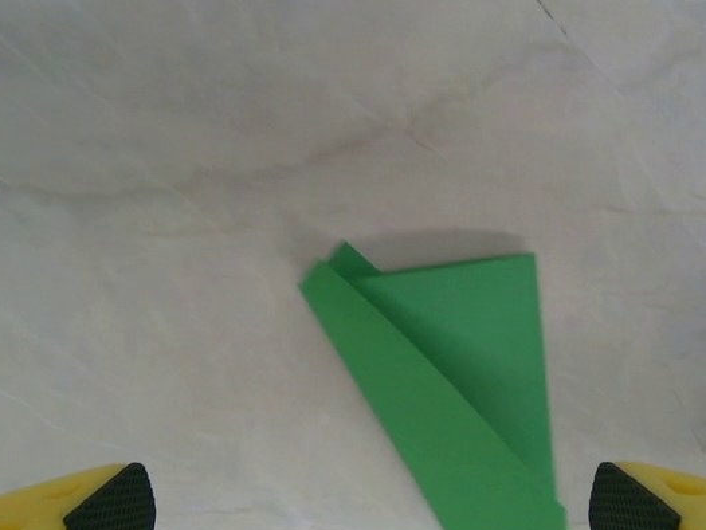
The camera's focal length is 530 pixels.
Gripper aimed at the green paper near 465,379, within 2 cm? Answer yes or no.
no
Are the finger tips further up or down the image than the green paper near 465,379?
down
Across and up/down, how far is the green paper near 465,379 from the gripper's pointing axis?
right: 3.5 cm / down: 3.8 cm
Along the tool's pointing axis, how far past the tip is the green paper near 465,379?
8.7 cm
